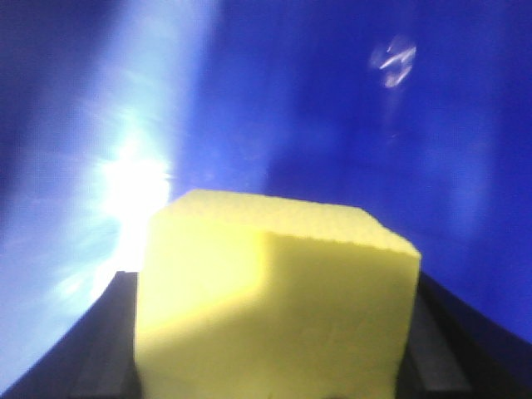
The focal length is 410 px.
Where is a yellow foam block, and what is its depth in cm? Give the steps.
Pixel: (274, 298)
Endpoints: (138, 292), (411, 308)
Size in the image = √((411 - 138)² + (308 - 292)²) = 273 px
True size ≈ 5.4 cm
Depth = focal length × true size / size in the image = 410 × 5.4 / 273 = 8.1 cm
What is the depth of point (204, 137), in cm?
24.4
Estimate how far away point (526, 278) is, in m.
0.234
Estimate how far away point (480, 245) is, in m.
0.237
